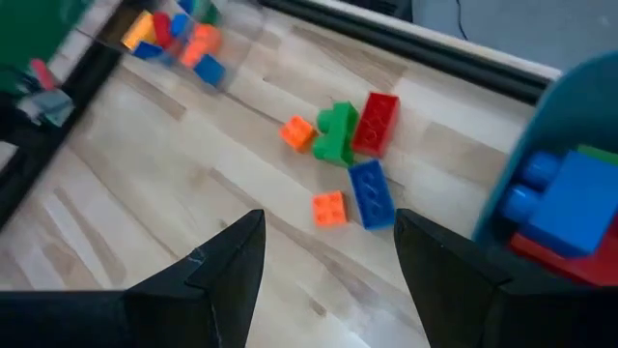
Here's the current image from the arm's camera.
Seen from the camera, the surface at (601, 230) lies at a depth of 19.7 cm.
The surface at (89, 43) lies at roughly 58.4 cm from the camera.
From where the picture was taken, the surface at (227, 126) is about 41.8 cm away.
Looking through the camera, the surface at (245, 162) is about 39.2 cm away.
Comparing how far the surface at (151, 173) and the surface at (403, 322) are from the camera, the farther is the surface at (151, 173).
The direct distance between the surface at (89, 43) and the surface at (245, 162) works out to 44.9 cm.
